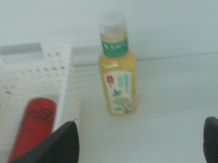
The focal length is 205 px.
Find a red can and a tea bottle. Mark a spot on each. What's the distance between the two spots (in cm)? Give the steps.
Red can: at (34, 126), depth ~ 33.3 cm
Tea bottle: at (117, 77), depth ~ 32.1 cm
Difference in the image plane ~ 15.7 cm
Depth difference = 33.3 - 32.1 = 1.2 cm
Total distance = sqrt(difference in the image plane**2 + depth difference**2) = sqrt(15.7**2 + 1.2**2) = 15.7 cm
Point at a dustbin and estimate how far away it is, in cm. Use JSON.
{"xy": [57, 63], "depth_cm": 37.3}
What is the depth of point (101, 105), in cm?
43.2
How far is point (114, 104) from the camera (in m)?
0.378
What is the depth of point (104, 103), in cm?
43.7
